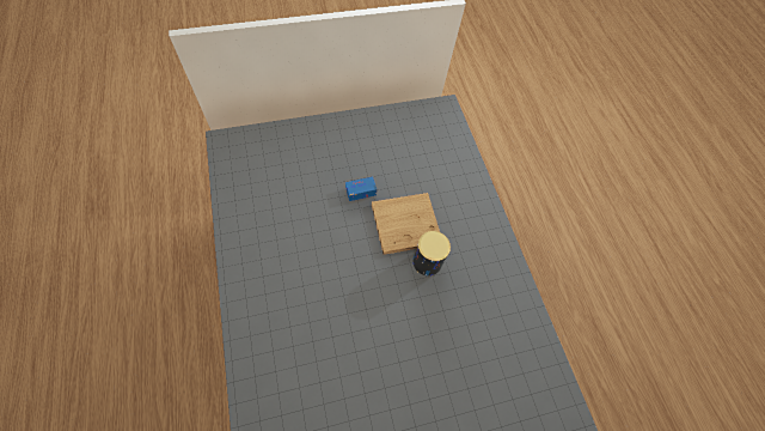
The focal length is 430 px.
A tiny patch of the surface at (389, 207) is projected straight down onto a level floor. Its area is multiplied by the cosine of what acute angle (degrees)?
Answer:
0
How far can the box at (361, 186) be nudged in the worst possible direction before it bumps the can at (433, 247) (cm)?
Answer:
19.2
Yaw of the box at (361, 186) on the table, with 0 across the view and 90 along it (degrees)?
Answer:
16
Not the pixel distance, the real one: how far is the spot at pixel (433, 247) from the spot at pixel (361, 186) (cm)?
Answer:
27.4
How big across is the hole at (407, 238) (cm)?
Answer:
2.4
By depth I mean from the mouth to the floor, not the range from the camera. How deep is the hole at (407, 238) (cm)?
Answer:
0.6
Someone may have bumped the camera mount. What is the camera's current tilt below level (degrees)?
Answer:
62
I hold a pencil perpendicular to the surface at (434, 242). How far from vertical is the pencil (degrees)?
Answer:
0
